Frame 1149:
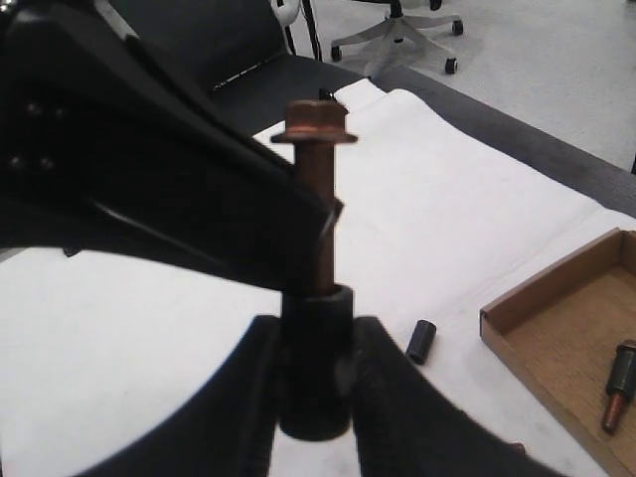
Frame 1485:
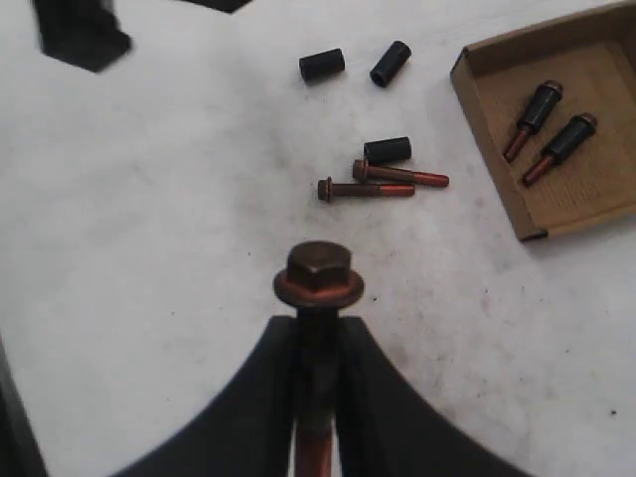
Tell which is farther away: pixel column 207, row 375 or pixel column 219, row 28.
pixel column 219, row 28
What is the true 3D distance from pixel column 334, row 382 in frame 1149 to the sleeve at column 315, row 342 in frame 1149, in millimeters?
10
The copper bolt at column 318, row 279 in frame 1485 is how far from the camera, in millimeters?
99
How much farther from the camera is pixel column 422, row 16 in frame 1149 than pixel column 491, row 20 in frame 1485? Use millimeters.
1917
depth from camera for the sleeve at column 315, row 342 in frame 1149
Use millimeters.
107
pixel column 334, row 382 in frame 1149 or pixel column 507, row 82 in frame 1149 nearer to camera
pixel column 334, row 382 in frame 1149
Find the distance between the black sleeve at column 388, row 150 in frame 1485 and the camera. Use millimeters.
367
